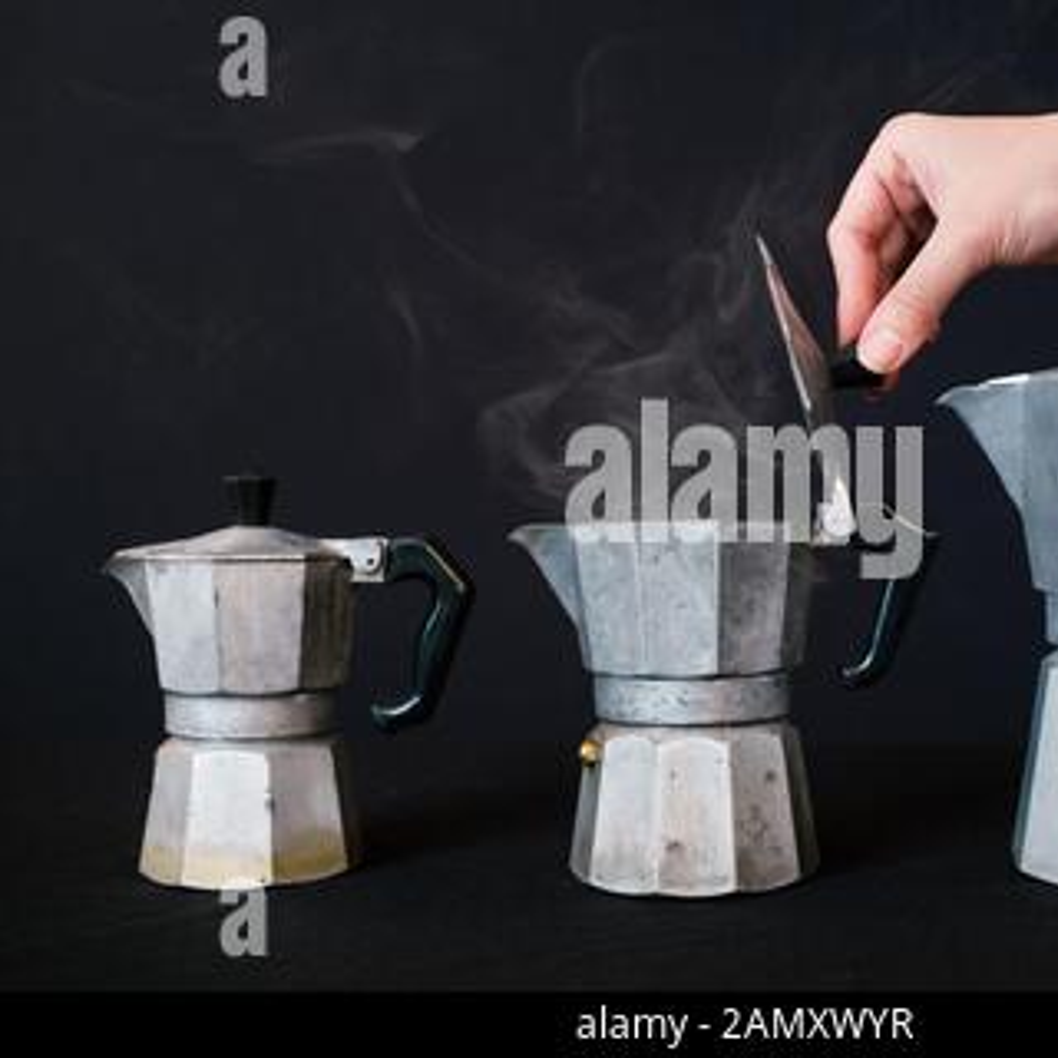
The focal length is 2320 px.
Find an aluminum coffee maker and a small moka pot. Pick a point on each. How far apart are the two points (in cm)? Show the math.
Aluminum coffee maker: at (705, 676), depth ≈ 72.7 cm
Small moka pot: at (269, 689), depth ≈ 75.2 cm
Difference across the image ≈ 14.2 cm
Depth difference = 75.2 - 72.7 = 2.5 cm
Total distance = √(difference across the image² + depth difference²) = √(14.2² + 2.5²) = 14.4 cm
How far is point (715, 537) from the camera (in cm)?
71.6
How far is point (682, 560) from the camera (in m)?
0.716
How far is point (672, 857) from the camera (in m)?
0.724
